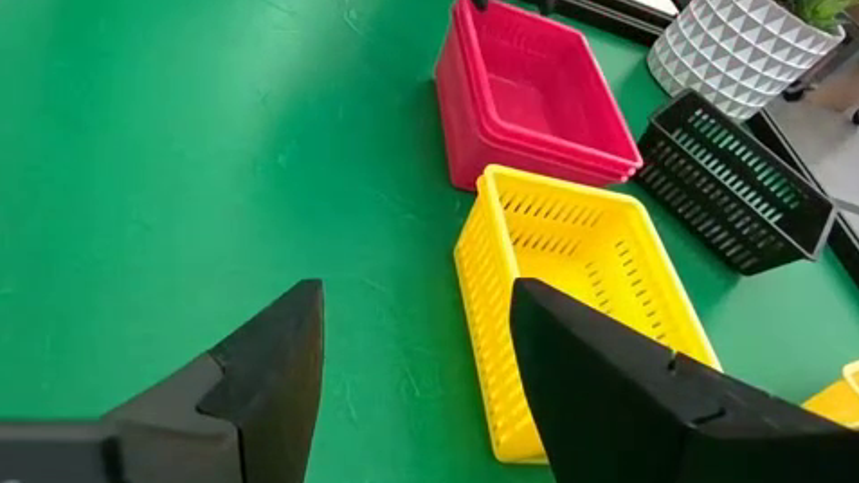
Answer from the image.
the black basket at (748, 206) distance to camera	42 centimetres
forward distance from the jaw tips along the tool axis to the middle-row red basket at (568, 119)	33 centimetres
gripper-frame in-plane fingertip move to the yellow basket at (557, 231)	11 centimetres to the right, 8 centimetres down
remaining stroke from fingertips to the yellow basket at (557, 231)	23 centimetres
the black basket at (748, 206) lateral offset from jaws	27 centimetres to the right
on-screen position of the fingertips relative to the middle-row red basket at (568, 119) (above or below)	below
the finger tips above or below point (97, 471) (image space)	above
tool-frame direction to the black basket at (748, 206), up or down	down
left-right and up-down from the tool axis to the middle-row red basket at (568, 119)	14 centimetres to the right, 4 centimetres down
